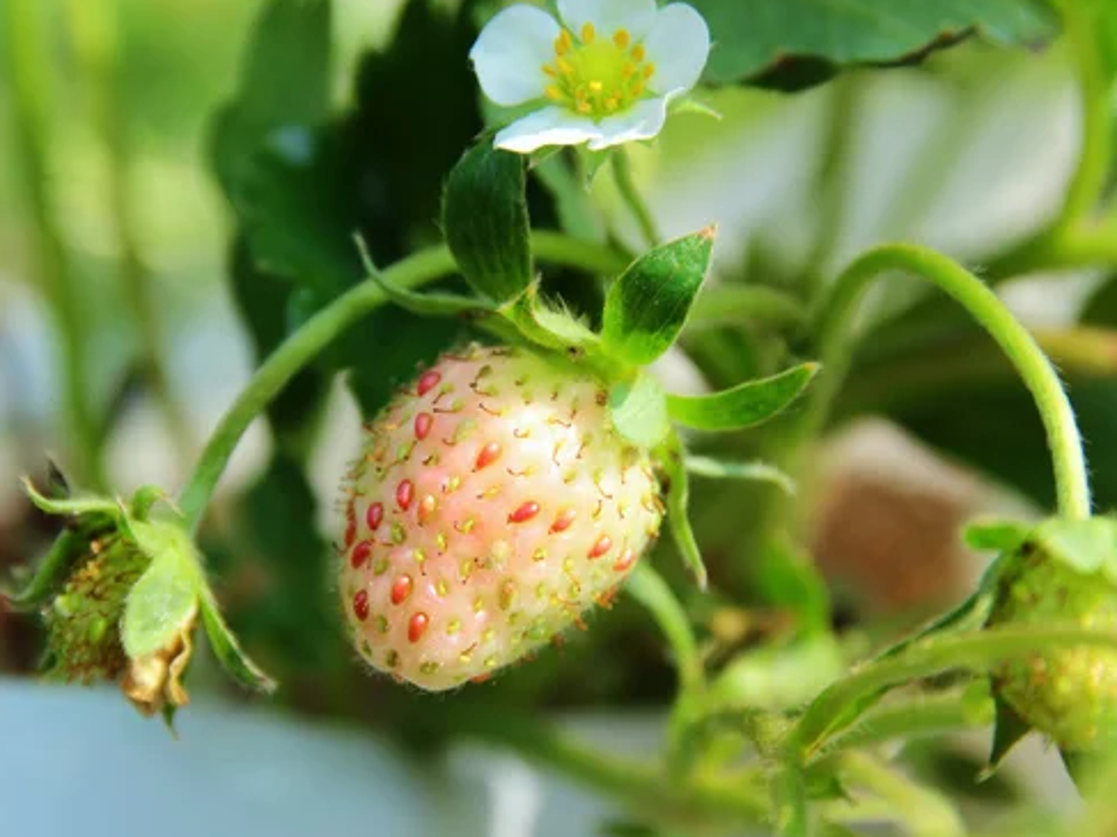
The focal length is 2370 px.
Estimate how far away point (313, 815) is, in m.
0.261
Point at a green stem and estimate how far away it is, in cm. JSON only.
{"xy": [297, 363], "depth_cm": 19.9}
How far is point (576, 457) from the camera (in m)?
0.191
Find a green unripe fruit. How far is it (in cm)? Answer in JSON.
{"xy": [1083, 673], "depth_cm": 18.1}
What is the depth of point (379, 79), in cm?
24.9
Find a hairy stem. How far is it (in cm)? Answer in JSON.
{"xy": [987, 319], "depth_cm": 19.8}
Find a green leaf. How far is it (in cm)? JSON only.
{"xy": [489, 221], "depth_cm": 19.2}
